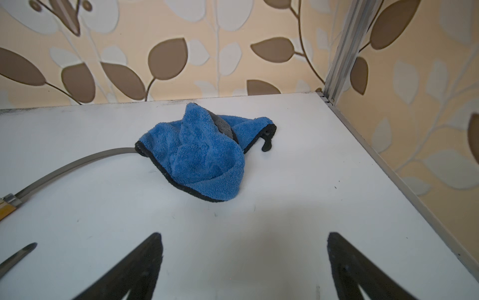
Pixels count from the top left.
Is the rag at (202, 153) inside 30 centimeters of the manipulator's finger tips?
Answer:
Yes
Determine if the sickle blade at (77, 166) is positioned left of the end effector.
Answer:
Yes
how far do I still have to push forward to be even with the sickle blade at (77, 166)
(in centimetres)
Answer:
17.1
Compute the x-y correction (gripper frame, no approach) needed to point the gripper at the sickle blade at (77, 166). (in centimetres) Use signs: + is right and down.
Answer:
(-27.7, 6.4)
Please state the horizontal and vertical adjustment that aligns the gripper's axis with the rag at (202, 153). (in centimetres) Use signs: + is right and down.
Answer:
(-6.2, 3.2)
